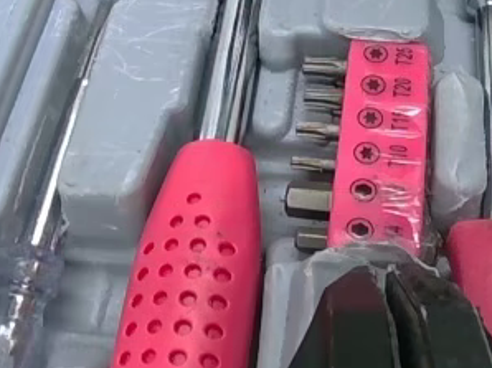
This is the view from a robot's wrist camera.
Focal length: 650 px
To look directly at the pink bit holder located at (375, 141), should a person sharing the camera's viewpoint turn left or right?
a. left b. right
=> b
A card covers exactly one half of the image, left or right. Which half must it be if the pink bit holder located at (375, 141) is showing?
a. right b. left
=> b
